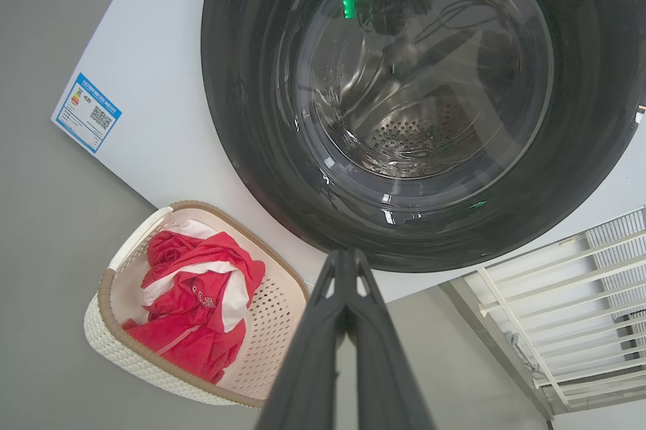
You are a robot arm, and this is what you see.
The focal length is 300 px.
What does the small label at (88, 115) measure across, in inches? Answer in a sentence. The true width of the small label at (88, 115) is 3.0 inches.
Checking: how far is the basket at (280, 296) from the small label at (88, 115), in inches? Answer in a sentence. The distance separating the basket at (280, 296) and the small label at (88, 115) is roughly 16.5 inches.
